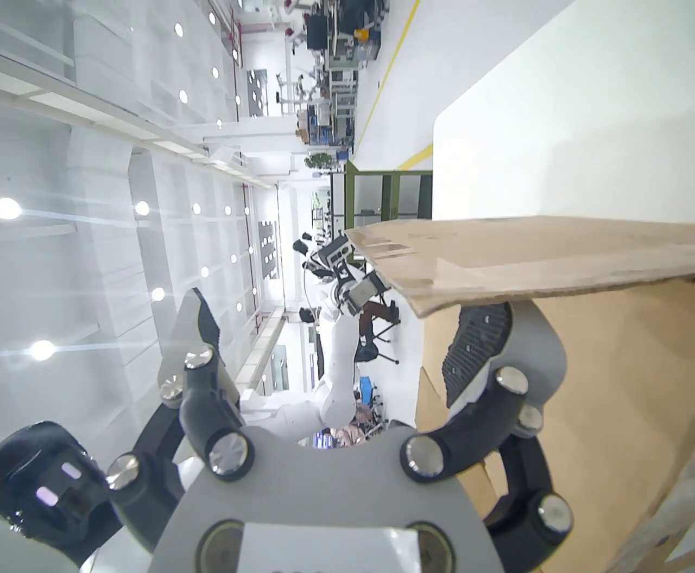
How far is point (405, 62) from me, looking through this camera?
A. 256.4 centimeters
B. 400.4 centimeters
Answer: A. 256.4 centimeters
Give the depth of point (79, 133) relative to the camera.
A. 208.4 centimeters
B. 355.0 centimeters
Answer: B. 355.0 centimeters
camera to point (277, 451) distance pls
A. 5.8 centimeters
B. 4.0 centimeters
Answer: A. 5.8 centimeters
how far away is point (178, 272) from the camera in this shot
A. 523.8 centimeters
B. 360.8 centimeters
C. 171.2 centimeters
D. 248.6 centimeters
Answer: A. 523.8 centimeters
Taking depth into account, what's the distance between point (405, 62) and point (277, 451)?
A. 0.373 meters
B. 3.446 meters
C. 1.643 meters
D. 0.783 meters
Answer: B. 3.446 meters
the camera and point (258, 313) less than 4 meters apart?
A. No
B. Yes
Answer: A. No
